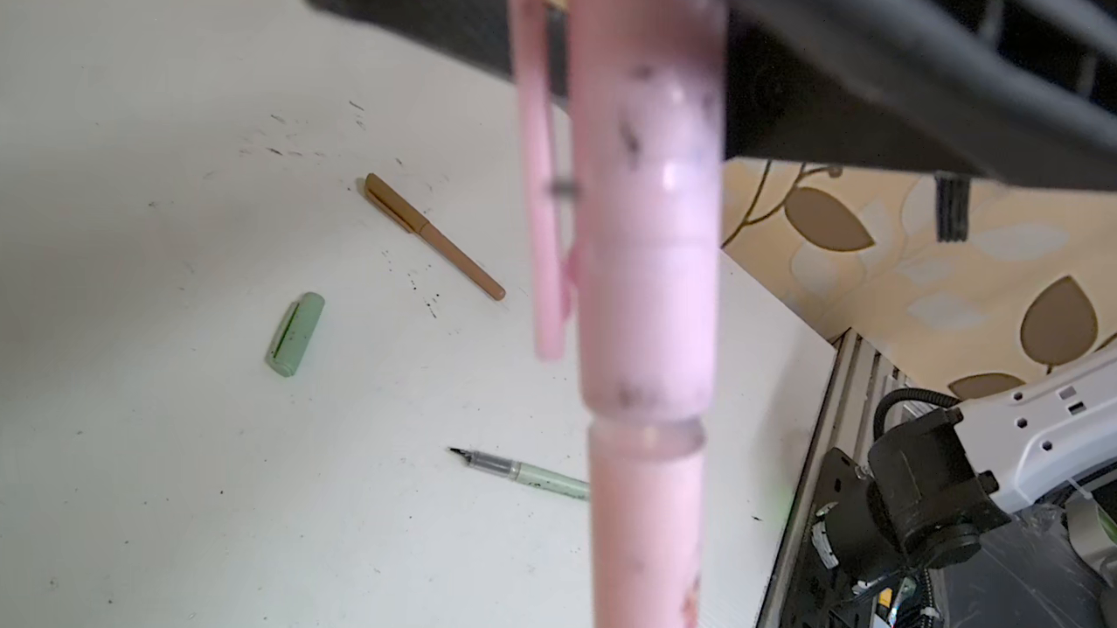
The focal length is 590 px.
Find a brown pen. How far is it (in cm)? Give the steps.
Pixel: (374, 187)
Opposite edges: (363, 179), (503, 297)
Span in the image = sqrt((503 - 363)**2 + (297 - 179)**2) = 183 px
Real span ~ 13.9 cm
Distance from the camera = focal length * real span / span in the image = 590 * 13.9 / 183 = 44.8 cm
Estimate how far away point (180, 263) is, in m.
0.359
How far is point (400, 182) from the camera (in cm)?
49.1
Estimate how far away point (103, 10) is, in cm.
43.9
